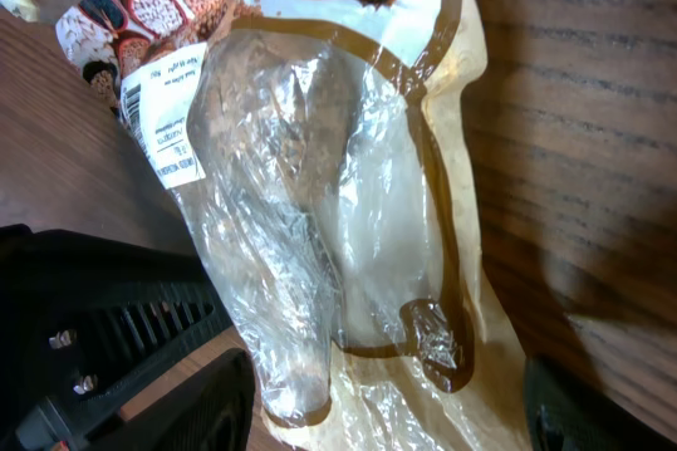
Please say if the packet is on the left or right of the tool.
It's left for the packet.
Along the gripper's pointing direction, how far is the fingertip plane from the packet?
That'd be 22 mm.
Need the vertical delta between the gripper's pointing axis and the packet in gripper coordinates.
Target offset 59 mm up.
